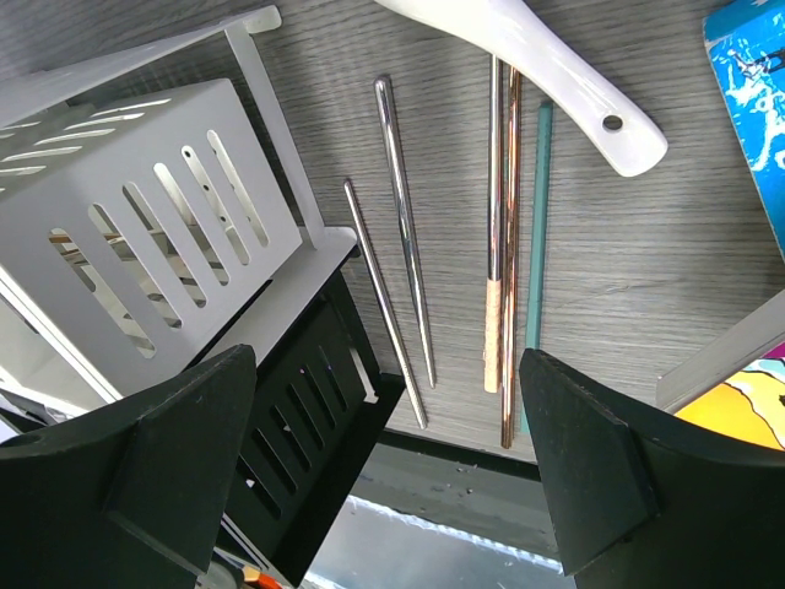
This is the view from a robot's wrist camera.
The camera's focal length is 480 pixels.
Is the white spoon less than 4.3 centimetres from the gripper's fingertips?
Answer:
No.
